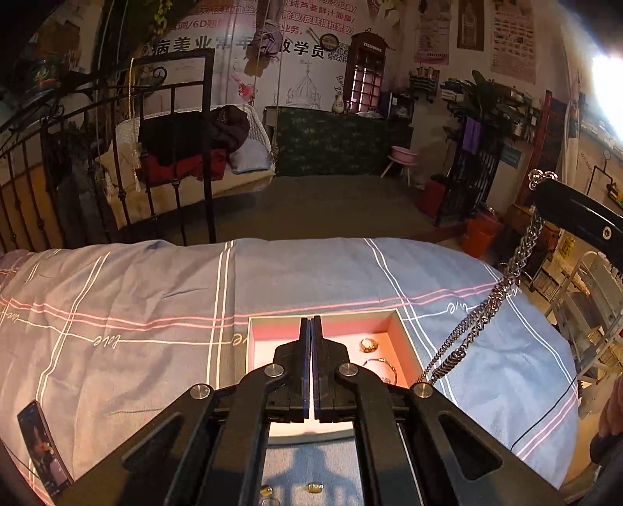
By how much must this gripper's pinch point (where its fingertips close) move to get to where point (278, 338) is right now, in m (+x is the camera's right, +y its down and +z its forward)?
(-0.044, 0.069, 0.184)

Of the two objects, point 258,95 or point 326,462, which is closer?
point 326,462

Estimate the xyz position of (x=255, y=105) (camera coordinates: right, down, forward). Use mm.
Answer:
(-608, -1701, 2141)

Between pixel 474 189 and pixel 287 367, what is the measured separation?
268.5cm

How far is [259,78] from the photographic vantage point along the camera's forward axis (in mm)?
1956

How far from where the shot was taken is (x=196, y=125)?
49.09 inches

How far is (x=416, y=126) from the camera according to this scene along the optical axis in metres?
2.705

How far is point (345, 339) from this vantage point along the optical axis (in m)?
0.326

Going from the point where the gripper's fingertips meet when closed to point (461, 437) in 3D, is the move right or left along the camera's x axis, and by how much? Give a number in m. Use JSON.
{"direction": "right", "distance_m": 0.044}

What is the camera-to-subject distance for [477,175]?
2056mm

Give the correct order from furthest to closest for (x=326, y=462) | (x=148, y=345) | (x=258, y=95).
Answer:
(x=258, y=95)
(x=148, y=345)
(x=326, y=462)

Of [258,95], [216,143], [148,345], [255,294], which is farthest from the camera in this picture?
[258,95]

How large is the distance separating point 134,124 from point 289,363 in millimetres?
1854

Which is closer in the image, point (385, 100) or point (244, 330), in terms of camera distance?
point (244, 330)

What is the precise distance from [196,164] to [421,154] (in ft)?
9.143

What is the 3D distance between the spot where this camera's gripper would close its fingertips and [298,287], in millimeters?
273

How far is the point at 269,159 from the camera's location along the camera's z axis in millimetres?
1430

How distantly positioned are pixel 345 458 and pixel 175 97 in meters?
2.750

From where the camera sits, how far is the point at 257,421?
55mm

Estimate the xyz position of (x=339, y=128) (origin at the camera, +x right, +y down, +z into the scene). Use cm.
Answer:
(30.7, -146.6, 231.9)

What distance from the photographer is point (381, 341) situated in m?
0.325

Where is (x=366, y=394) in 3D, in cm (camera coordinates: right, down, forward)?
(1.7, 4.2, 6.6)

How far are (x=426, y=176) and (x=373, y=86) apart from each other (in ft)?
4.599

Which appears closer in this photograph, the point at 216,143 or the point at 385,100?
the point at 216,143

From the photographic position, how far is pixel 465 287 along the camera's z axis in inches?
17.22

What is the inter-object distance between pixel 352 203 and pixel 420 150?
1.662 m

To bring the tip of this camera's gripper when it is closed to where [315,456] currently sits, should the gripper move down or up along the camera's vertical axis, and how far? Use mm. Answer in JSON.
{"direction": "down", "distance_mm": 170}
